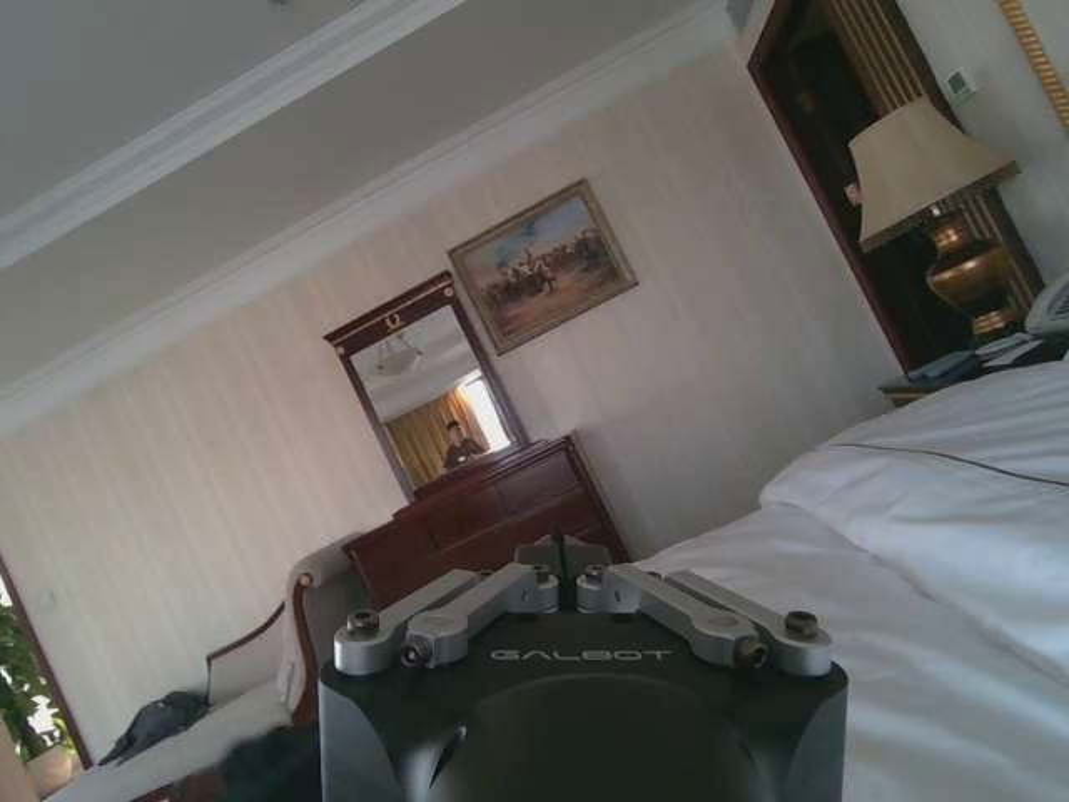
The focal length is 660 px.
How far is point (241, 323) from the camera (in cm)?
359.6
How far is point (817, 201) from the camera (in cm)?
316.6
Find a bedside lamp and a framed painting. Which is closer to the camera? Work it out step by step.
Bedside lamp: at (914, 162), depth ≈ 185.8 cm
Framed painting: at (552, 263), depth ≈ 338.6 cm
Depths: 185.8 < 338.6
Closer to the camera: bedside lamp
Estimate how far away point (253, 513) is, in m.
3.58
